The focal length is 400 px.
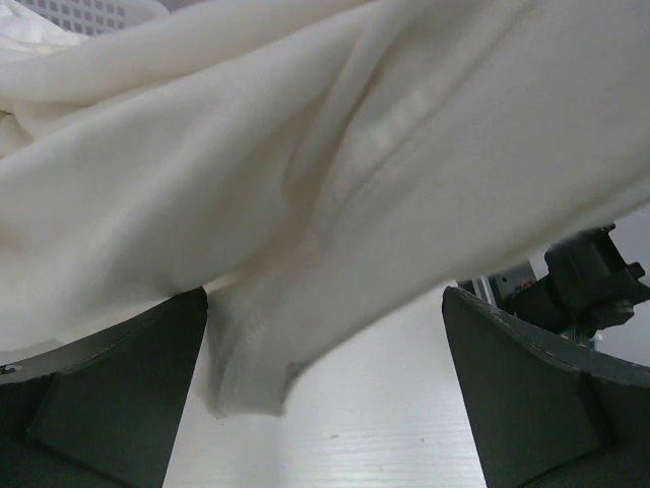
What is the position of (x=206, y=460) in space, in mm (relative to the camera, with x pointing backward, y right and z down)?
(-291, -89, 154)

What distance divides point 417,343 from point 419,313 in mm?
35

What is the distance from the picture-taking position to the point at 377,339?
39.7cm

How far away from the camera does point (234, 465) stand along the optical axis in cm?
29.5

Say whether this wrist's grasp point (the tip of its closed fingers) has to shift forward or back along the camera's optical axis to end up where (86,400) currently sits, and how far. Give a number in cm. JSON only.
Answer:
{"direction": "back", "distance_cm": 7.2}

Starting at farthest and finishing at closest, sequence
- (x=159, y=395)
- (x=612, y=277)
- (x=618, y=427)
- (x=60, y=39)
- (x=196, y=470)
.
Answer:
(x=60, y=39) → (x=612, y=277) → (x=196, y=470) → (x=159, y=395) → (x=618, y=427)

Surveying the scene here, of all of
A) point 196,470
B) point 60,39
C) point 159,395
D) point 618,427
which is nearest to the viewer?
point 618,427

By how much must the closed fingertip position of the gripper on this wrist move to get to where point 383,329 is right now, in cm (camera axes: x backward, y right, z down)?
(-25.7, 5.9, 6.4)

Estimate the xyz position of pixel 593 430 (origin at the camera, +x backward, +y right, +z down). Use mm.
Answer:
(-66, 45, 30)

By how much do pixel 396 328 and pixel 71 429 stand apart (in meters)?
0.362

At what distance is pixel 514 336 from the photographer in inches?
3.76

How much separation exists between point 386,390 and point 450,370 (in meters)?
0.080

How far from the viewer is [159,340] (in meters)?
0.109

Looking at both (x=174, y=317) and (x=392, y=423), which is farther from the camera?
(x=392, y=423)

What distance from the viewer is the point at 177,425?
4.86 inches

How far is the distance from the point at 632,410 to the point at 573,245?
0.381 meters

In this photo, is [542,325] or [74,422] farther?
[542,325]

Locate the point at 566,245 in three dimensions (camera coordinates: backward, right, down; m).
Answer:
(-0.390, 0.236, -0.005)

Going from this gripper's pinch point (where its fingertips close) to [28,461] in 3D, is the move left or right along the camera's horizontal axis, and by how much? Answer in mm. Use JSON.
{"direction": "left", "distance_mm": 48}

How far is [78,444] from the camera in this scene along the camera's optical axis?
7.5cm

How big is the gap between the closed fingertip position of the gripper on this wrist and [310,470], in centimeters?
22.5

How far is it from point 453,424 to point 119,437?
353 millimetres

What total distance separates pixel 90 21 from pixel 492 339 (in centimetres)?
49.4

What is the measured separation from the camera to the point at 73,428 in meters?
0.073

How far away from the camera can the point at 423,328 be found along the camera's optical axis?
0.423 m

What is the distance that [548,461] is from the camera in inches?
3.14

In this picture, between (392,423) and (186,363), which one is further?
(392,423)
